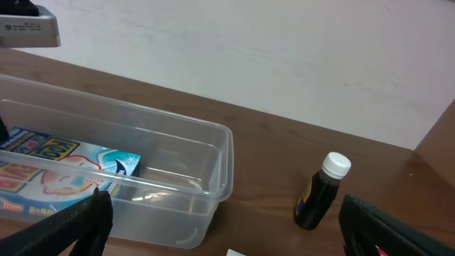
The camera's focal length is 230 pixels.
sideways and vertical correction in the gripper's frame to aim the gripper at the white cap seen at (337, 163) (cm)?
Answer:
right 13.4 cm; down 8.4 cm
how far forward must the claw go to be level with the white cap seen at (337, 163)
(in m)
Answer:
around 0.164 m
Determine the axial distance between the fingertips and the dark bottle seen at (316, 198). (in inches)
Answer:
around 6.3 in
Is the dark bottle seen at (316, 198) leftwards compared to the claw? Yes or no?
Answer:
no
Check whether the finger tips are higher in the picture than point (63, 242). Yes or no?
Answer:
yes
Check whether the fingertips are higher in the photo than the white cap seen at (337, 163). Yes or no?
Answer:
no
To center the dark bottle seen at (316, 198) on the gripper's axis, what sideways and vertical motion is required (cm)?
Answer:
right 11.7 cm; down 13.6 cm
